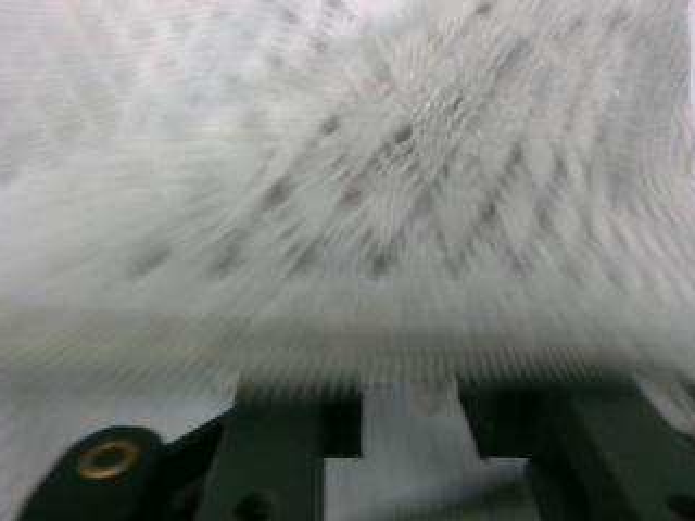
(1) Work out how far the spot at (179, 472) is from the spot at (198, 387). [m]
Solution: About 0.041 m
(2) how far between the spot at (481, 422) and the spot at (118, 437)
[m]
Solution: About 0.063 m
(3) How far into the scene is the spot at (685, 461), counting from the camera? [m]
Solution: About 0.059 m
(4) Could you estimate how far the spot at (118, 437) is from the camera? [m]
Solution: About 0.073 m
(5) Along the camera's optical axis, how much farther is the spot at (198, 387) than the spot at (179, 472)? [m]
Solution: About 0.040 m
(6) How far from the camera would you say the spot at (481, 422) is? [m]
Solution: About 0.089 m
